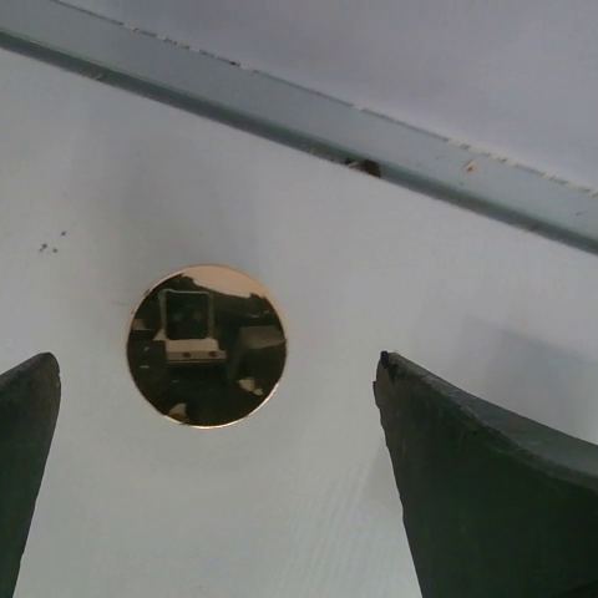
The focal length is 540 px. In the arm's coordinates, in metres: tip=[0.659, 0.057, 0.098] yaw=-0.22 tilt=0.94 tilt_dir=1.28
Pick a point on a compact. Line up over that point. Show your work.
Compact: at (207, 345)
Spot straight below the gripper: (209, 360)
Error right in the picture ~ 0.000 m
Error up in the picture ~ 0.005 m
Picture right, in the arm's axes = (cos(yaw), sin(yaw)) = (cos(-0.22), sin(-0.22)) = (0.976, -0.218)
Picture up, in the arm's axes = (-sin(yaw), cos(yaw)) = (0.218, 0.976)
Move = error right * picture right + error up * picture up = 0.000 * (0.976, -0.218) + 0.005 * (0.218, 0.976) = (0.001, 0.005) m
New position = tip + move = (0.659, 0.057) + (0.001, 0.005) = (0.660, 0.062) m
Length of the move = sqrt(0.001**2 + 0.005**2) = 0.005 m
Lined up already (within 0.02 m)? 0.005 < 0.02, so yes
